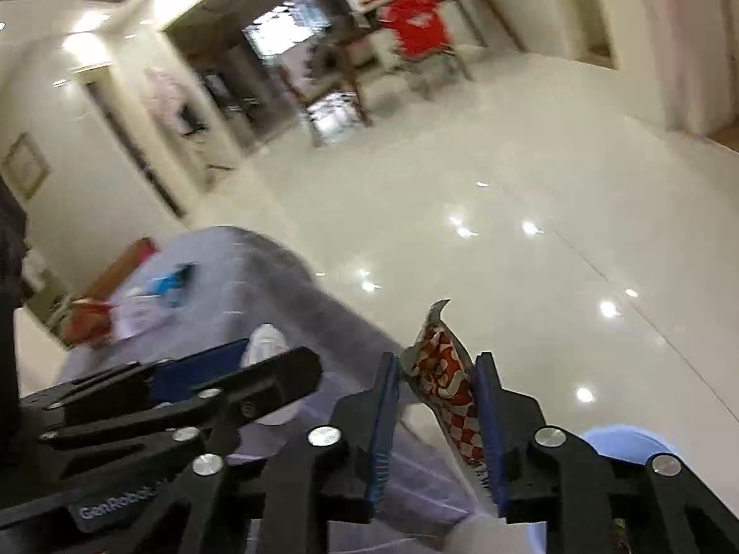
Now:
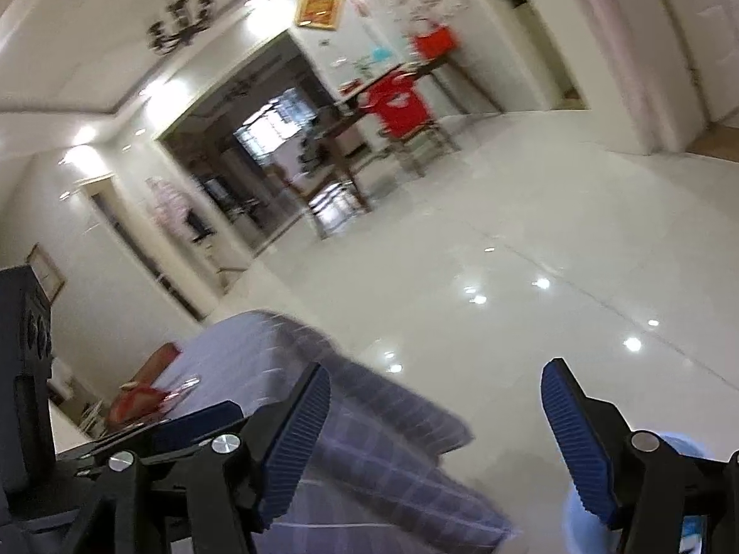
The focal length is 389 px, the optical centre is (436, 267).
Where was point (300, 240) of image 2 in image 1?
[293, 145]
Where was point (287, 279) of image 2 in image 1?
[273, 183]
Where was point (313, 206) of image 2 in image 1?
[311, 113]
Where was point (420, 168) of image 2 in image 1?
[428, 91]
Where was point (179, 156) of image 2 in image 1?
[183, 48]
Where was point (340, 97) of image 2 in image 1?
[358, 7]
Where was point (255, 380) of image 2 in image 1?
[212, 321]
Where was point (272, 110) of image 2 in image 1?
[286, 13]
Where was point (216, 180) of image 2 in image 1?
[218, 76]
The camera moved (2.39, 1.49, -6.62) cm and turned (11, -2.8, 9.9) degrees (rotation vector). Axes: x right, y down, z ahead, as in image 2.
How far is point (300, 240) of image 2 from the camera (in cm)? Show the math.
Match in image 1: (293, 145)
Lens distortion: too large to triangulate
Estimated depth ≈ 369.3 cm
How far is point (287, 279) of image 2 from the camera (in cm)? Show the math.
Match in image 1: (273, 183)
Lens distortion: too large to triangulate
Estimated depth ≈ 299.8 cm
